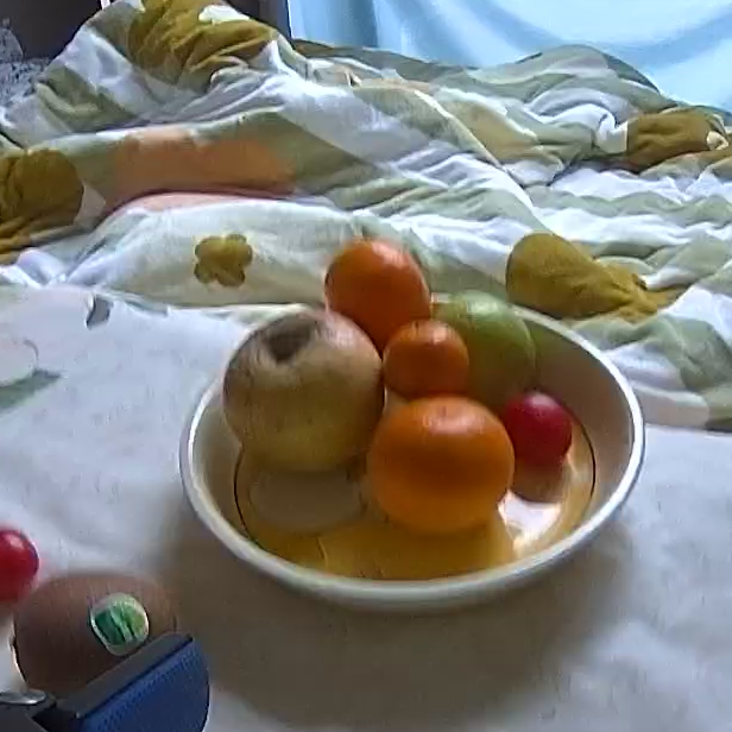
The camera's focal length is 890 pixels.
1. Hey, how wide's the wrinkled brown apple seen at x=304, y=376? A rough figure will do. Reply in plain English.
Just about 7 cm.
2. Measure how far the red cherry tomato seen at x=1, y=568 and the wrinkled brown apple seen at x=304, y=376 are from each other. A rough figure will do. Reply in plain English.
Around 15 cm, point to point.
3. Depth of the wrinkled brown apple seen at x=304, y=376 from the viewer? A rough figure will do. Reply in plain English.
I'd estimate 35 cm.
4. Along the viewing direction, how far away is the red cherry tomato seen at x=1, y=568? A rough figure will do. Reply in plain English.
Estimated at 33 cm.
